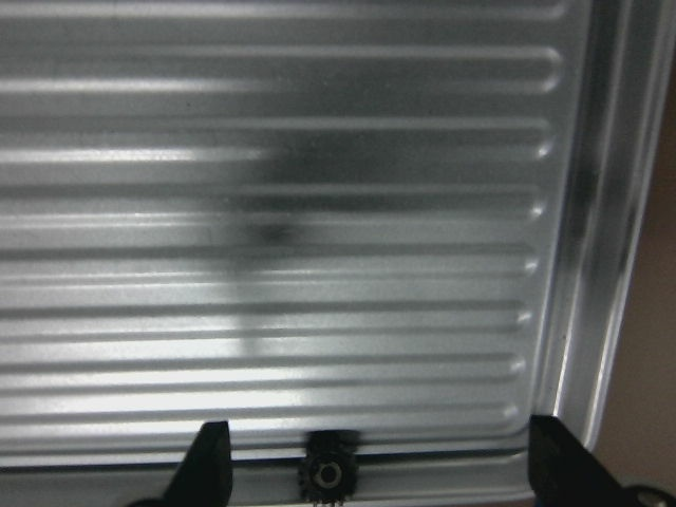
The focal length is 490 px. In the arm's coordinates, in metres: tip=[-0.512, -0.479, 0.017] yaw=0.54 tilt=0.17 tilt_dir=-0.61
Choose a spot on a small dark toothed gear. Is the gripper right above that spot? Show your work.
Small dark toothed gear: pixel (322, 475)
Where the gripper would land: (368, 397)
Error right in the image ≈ -0.018 m
Error up in the image ≈ -0.024 m
Image right, in the arm's axes = (cos(yaw), sin(yaw)) = (cos(0.54), sin(0.54)) = (0.858, 0.514)
Image up, in the arm's axes = (-sin(yaw), cos(yaw)) = (-0.514, 0.858)
Move = error right × image right + error up × image up = -0.018 × (0.858, 0.514) + (-0.024) × (-0.514, 0.858) = (-0.003, -0.030) m
New position = tip + move = (-0.512, -0.479) + (-0.003, -0.030) = (-0.515, -0.509) m
Length of the move = √((-0.003)² + (-0.030)²) = 0.030 m
Lined up (within 0.02 m)? 0.030 ≥ 0.02, so no
